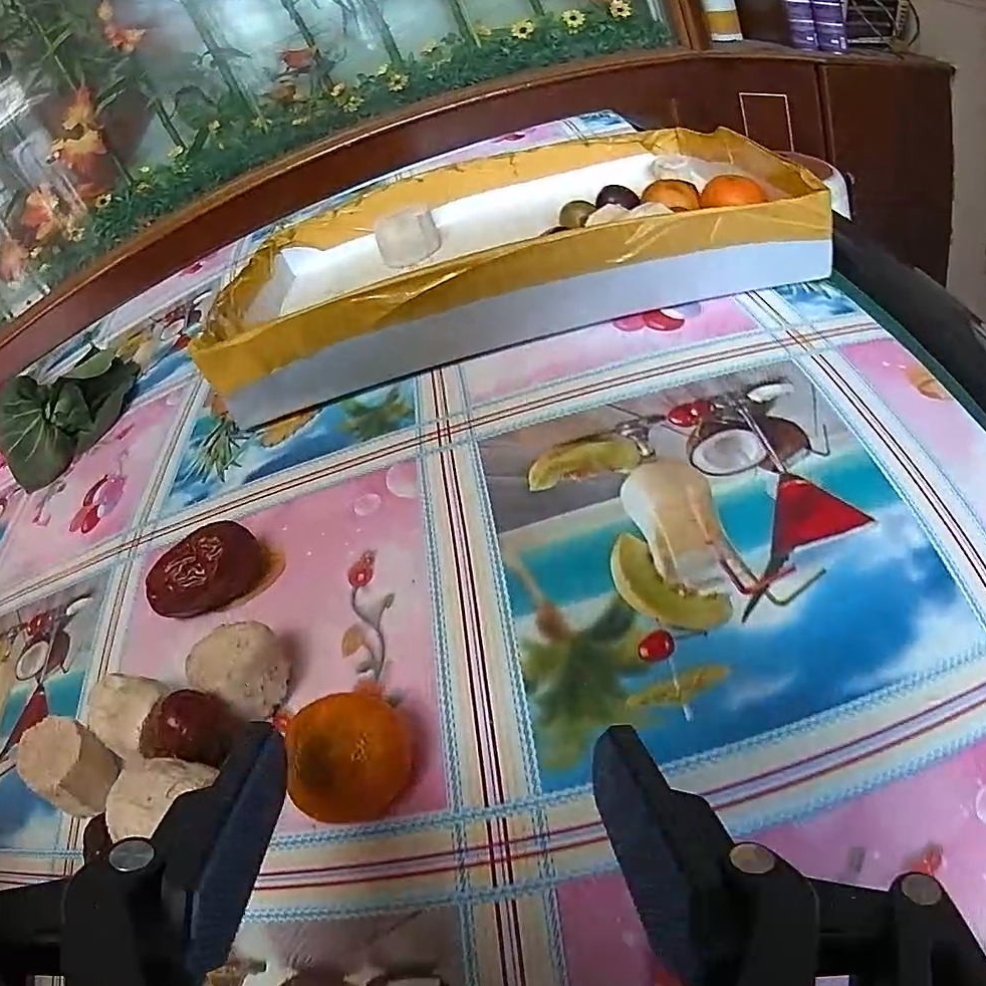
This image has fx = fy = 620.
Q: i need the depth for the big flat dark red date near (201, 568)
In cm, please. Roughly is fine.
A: 20 cm.
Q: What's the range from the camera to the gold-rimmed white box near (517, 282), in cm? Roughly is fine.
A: 22 cm.
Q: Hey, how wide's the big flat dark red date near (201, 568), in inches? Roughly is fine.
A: 1 in.
